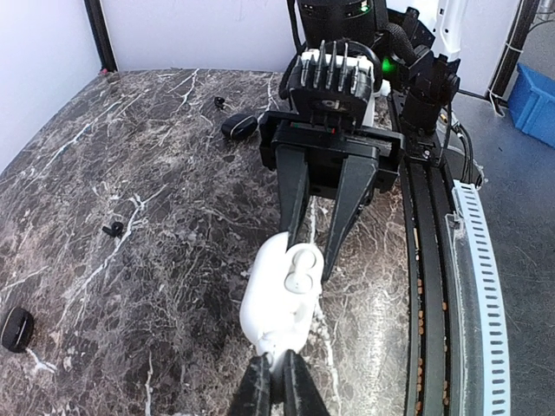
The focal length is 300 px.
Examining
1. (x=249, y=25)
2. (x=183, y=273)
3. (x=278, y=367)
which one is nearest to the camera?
(x=278, y=367)

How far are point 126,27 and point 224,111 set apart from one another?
453 millimetres

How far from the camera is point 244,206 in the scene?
357 millimetres

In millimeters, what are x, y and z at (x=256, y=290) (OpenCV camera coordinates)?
(-7, 42, 151)

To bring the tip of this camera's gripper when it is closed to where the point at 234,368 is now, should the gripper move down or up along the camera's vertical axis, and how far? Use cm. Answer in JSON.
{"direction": "down", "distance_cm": 8.9}

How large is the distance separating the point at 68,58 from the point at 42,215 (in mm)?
465

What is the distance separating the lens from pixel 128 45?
2.174 ft

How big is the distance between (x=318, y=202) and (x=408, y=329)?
0.595 feet

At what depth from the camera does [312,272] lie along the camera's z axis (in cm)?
16.7

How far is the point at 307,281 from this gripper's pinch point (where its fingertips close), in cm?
7.5

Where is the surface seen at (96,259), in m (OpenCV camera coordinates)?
(-0.205, 0.059, 0.307)

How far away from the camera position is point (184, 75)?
0.588 m

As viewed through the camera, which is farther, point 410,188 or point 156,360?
point 410,188

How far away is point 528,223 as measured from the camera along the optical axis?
32.8cm

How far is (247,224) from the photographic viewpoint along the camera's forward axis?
0.341 meters

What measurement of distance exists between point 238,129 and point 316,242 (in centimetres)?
20.7

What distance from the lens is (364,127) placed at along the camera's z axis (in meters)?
0.187

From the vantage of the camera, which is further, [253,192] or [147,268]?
[253,192]

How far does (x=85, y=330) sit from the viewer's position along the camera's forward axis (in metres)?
0.254

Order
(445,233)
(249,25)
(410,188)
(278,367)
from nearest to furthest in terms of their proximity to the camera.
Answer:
1. (278,367)
2. (445,233)
3. (410,188)
4. (249,25)

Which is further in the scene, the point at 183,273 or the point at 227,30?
the point at 227,30

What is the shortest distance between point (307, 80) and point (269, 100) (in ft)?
1.369

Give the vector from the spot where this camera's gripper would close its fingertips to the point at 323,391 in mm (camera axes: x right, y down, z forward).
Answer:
(44, 106, 133)

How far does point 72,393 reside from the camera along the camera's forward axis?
0.687ft

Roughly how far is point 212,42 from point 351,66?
2.113 ft

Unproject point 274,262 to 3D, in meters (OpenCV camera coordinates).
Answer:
(0.002, 0.029, 0.161)

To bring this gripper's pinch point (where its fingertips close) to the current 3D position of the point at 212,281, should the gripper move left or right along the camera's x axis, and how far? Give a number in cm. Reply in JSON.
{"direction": "left", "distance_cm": 6.1}
